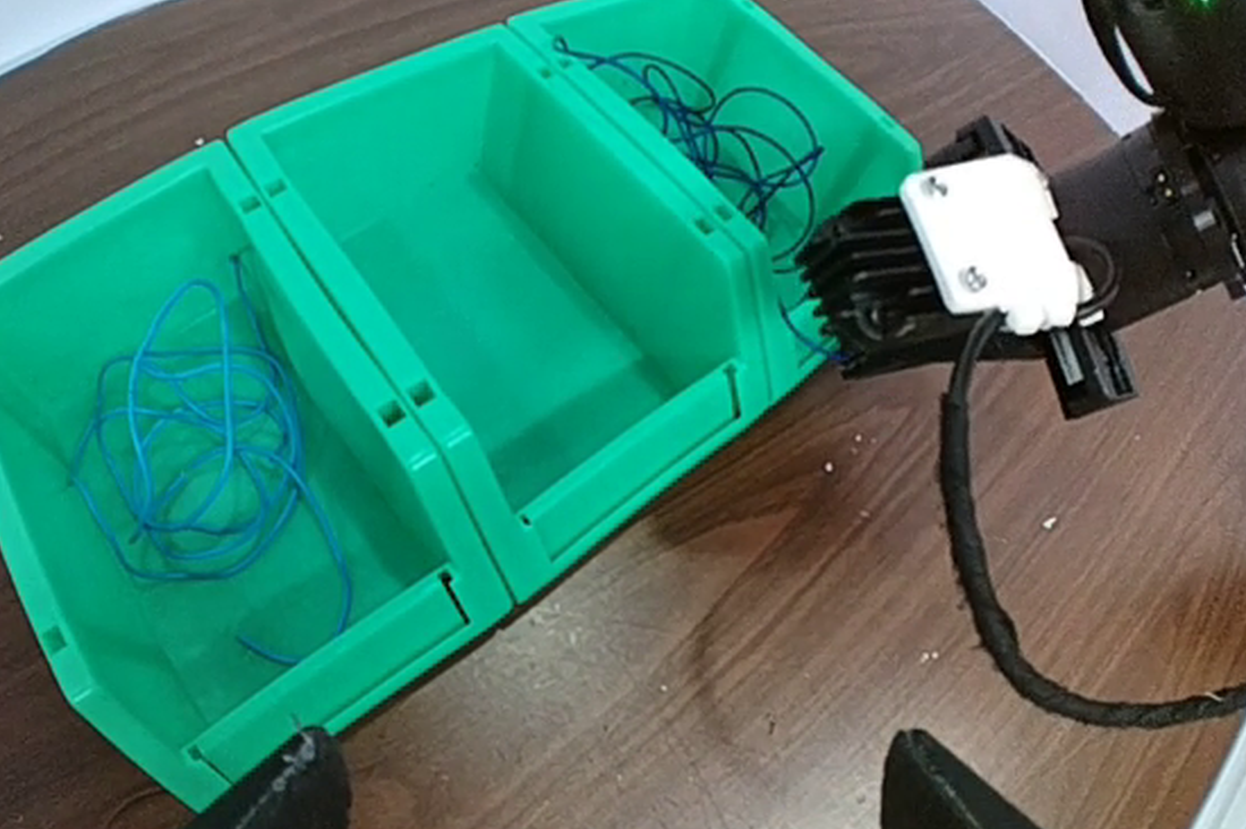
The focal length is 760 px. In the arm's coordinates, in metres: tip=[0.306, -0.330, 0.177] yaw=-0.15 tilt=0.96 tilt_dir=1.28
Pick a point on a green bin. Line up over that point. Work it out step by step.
Green bin: at (150, 664)
Where the gripper would land: (519, 776)
Gap right in the picture ~ -0.122 m
Gap up in the picture ~ 0.021 m
Picture right, in the arm's axes = (cos(yaw), sin(yaw)) = (cos(-0.15), sin(-0.15)) = (0.989, -0.149)
Picture up, in the arm's axes = (-sin(yaw), cos(yaw)) = (0.149, 0.989)
Move = gap right * picture right + gap up * picture up = -0.122 * (0.989, -0.149) + 0.021 * (0.149, 0.989) = (-0.118, 0.039) m
Goal = tip + move = (0.306, -0.330) + (-0.118, 0.039) = (0.188, -0.291) m
Length of the move = sqrt((-0.118)**2 + 0.039**2) = 0.124 m
Lined up before moving (within 0.02 m)? 0.124 >= 0.02, so no
